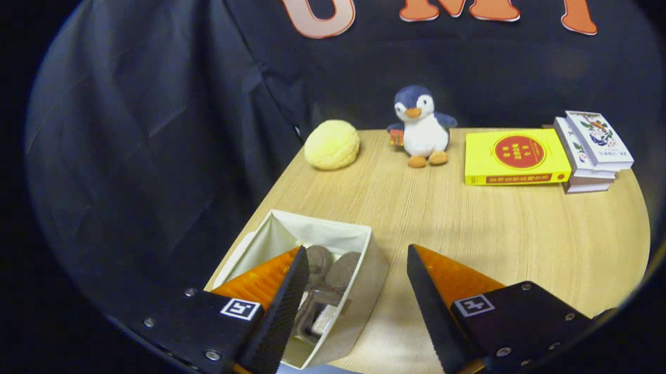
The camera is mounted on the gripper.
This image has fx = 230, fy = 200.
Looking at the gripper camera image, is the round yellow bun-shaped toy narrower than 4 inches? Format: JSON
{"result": false}

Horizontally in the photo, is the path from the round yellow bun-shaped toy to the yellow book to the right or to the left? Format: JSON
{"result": "right"}

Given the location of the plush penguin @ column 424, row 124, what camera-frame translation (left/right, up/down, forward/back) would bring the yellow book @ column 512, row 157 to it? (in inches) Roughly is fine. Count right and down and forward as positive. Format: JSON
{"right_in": -8, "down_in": -4, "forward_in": 4}

